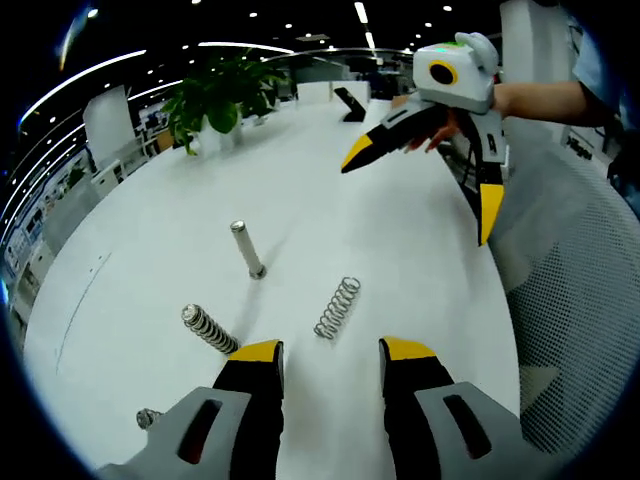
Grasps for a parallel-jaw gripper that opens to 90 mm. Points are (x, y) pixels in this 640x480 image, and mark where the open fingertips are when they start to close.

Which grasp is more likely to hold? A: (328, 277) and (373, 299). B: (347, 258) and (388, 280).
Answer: A

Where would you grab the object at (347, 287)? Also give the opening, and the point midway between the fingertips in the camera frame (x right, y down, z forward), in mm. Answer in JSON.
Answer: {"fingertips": [[318, 296], [351, 316]], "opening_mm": 32, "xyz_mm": [4, 49, 163]}

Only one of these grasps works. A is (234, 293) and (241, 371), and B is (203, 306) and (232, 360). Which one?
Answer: B

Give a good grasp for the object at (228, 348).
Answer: [[212, 297], [214, 374]]

